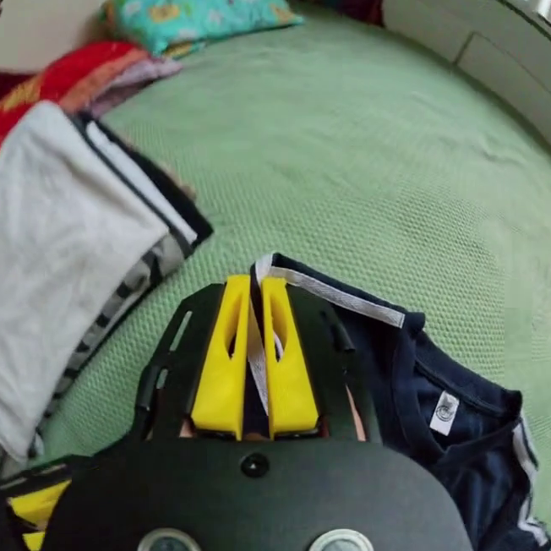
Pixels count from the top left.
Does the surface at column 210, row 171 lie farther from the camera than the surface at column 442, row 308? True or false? true
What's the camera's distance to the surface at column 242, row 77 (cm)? The depth is 35.1 cm.
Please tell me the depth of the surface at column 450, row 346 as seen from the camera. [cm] 19.3 cm, roughly.
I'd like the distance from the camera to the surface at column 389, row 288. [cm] That's 21.2 cm.
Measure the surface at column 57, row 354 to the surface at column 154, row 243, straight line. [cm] Roughly 14.0 cm in a straight line.
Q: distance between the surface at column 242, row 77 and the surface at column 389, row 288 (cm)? 44.0 cm
